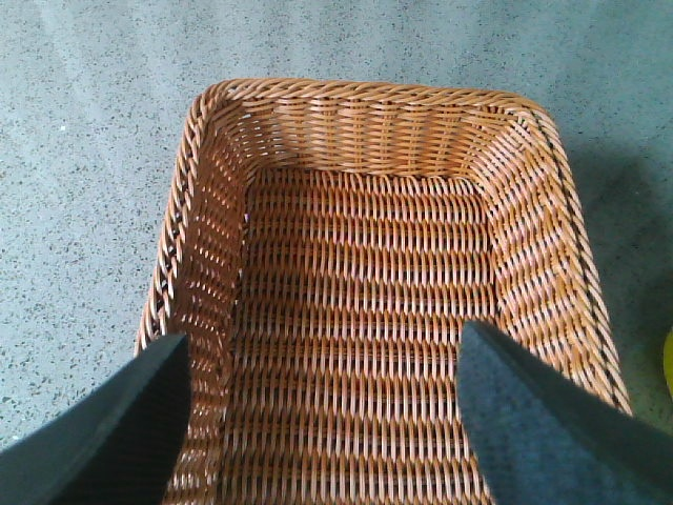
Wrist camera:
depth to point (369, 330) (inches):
13
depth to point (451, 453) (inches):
12
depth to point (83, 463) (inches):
3
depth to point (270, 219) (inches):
14
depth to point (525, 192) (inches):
14
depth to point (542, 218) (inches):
13
